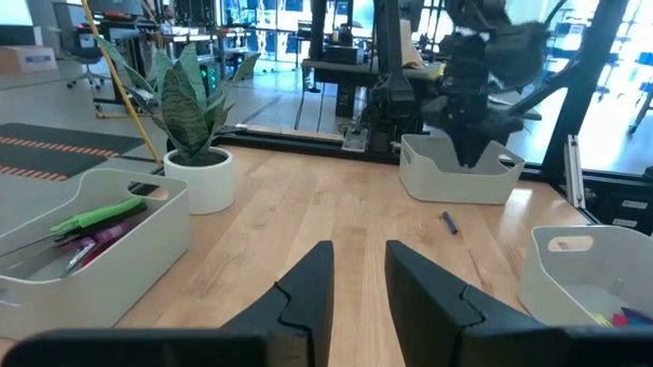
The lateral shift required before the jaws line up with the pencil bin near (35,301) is 0.229 m to the left.
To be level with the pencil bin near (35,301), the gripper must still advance 0.118 m.
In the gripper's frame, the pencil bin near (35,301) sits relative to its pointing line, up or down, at 0.106 m down.
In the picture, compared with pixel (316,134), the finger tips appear lower.
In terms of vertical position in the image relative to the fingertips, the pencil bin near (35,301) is further down.
